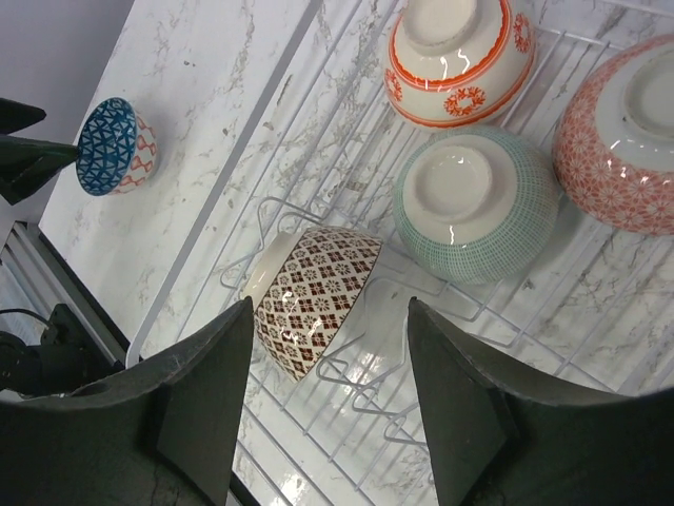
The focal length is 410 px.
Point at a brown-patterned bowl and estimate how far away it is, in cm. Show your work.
Pixel: (310, 276)
Endpoints: (266, 348), (340, 228)
Size in pixels = √((340 - 266)² + (348 - 228)²) = 141 px
Real size ≈ 8.9 cm
Depth = focal length · real size / size in pixels = 410 · 8.9 / 141 = 25.9 cm
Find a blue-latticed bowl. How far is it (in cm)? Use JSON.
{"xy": [118, 142], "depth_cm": 52.4}
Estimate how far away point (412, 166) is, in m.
0.27
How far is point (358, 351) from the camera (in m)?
0.35
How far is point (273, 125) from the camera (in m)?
0.43
